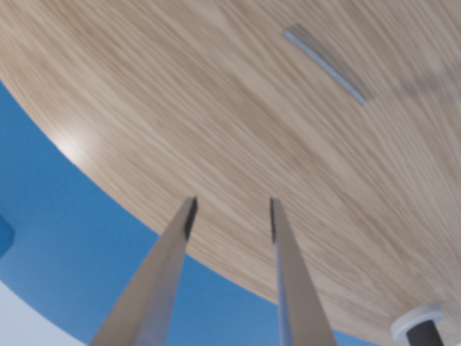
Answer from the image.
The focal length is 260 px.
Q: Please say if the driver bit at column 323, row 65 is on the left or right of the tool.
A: I'm going with right.
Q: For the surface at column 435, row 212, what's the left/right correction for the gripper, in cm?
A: 18.9 cm to the right, roughly.
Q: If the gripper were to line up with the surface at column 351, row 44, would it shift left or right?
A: Right for the surface at column 351, row 44.
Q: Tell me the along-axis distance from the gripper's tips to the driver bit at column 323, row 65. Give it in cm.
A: 5.8 cm more.
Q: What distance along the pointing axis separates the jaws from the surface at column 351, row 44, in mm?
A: About 63 mm, forward only.
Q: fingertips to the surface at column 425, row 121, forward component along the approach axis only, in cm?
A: Around 6.1 cm forward.
